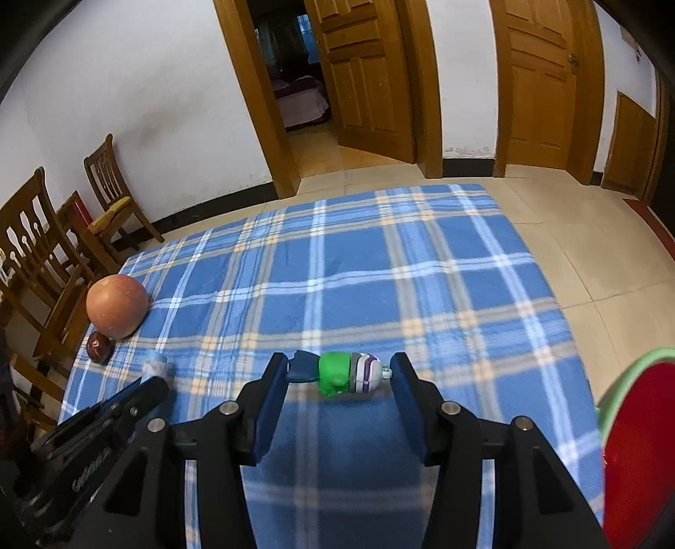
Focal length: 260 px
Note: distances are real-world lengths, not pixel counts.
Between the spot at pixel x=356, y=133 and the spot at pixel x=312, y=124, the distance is 132.4 cm.
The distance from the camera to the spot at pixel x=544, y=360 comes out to 12.3 cm.
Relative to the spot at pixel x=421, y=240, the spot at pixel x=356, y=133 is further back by 151.1 cm.
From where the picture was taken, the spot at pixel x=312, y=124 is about 265.6 cm away.
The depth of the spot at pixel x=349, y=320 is 17.6 cm.
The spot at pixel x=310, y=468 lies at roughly 12.0 cm from the camera.
